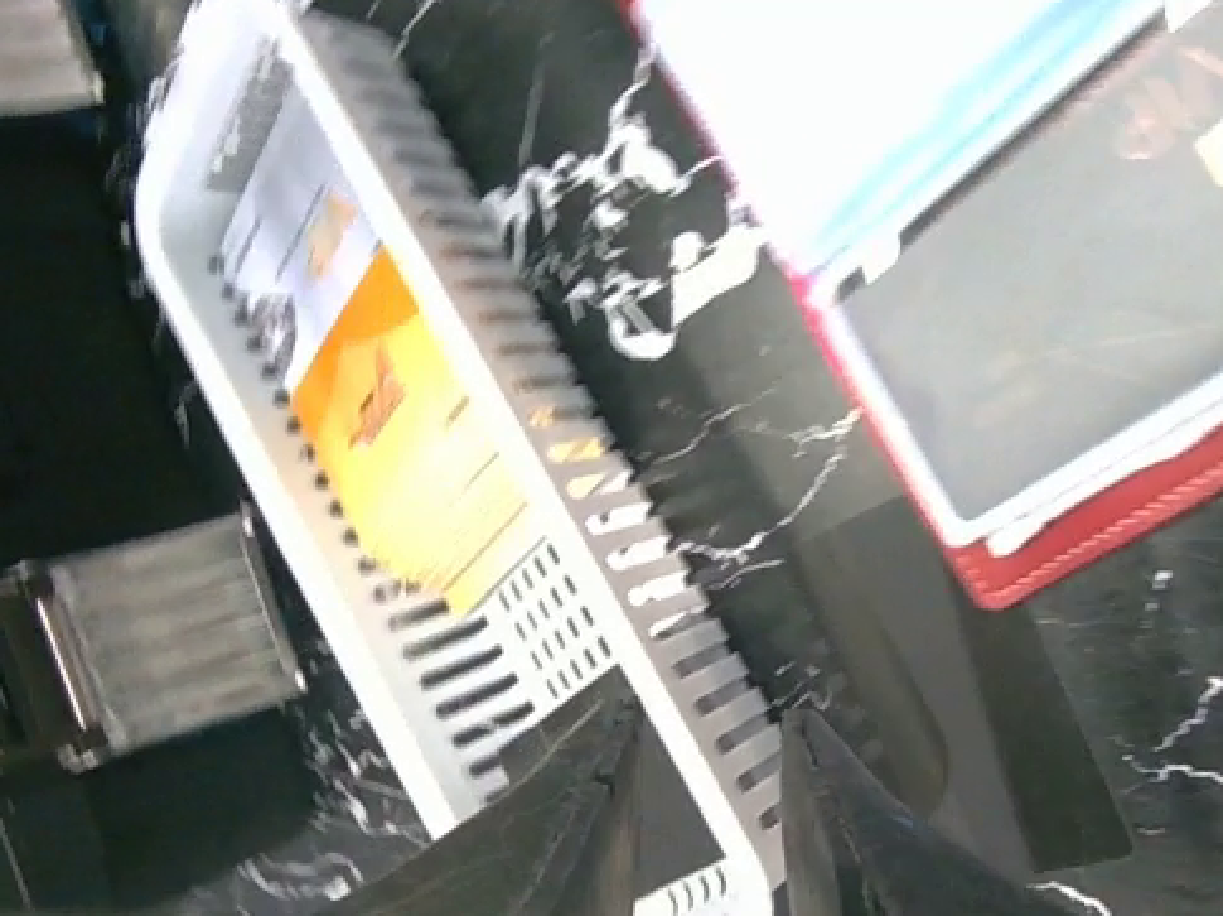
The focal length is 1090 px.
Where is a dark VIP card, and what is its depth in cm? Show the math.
Location: (1176, 220)
Endpoints: (1029, 129), (1190, 389)
Size in the image = √((1190 - 1029)² + (389 - 129)²) = 306 px
Actual size ≈ 5.2 cm
Depth = focal length × actual size / size in the image = 1090 × 5.2 / 306 = 18.5 cm
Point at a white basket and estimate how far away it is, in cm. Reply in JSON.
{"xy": [455, 677], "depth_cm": 31.9}
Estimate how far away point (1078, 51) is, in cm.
17.8
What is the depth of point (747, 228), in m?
0.239
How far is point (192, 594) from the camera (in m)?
0.375
